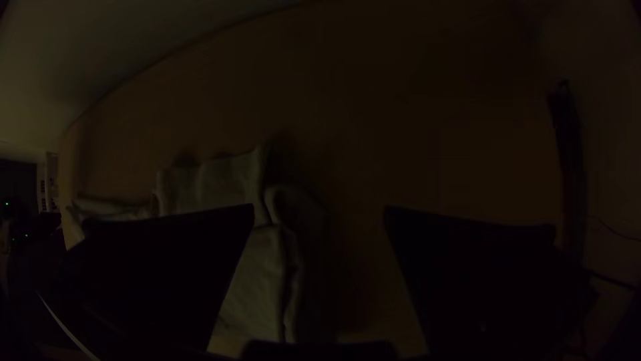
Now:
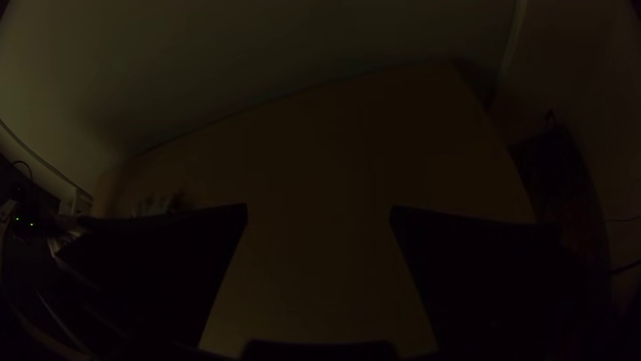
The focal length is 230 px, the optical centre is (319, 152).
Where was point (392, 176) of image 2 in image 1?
[423, 175]
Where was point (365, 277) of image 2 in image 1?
[368, 307]
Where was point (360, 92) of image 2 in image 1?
[381, 19]
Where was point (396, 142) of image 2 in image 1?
[435, 115]
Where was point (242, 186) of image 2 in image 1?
[195, 164]
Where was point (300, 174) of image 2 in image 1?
[278, 154]
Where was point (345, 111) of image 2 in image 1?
[356, 48]
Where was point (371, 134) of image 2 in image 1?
[398, 94]
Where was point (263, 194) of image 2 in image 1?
[225, 181]
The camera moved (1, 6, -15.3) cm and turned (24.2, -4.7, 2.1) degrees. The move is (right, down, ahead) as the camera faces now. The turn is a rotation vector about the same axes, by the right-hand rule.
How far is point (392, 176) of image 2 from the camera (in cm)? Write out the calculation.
Match in image 1: (423, 175)
Lens distortion: too large to triangulate
Estimated depth ~ 31.8 cm
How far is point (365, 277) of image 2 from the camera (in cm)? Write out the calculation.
Match in image 1: (368, 307)
Lens distortion: too large to triangulate
Estimated depth ~ 25.9 cm
